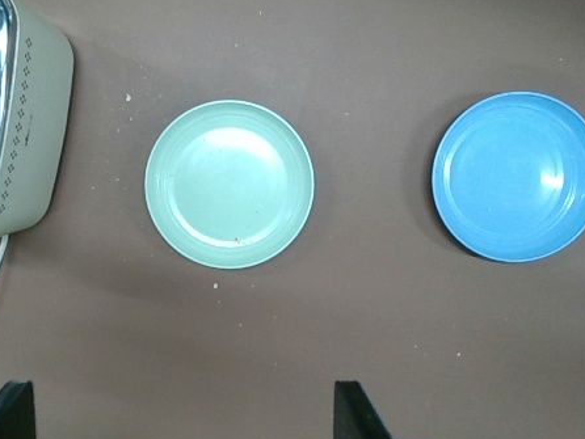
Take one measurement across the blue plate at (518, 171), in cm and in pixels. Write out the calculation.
Actual span ≈ 20.0 cm
Edge pixels: (518, 92), (518, 261)
Span in pixels = 261 − 92 = 169 px
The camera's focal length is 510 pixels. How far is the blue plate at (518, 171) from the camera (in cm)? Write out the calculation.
Depth = focal length × actual span / span in pixels = 510 × 20.0 / 169 = 60.4 cm
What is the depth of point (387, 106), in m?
0.611
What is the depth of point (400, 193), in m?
0.618
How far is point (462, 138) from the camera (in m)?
0.599
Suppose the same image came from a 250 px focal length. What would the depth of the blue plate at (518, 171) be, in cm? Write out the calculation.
Depth = focal length × actual span / span in pixels = 250 × 20.0 / 169 = 29.6 cm
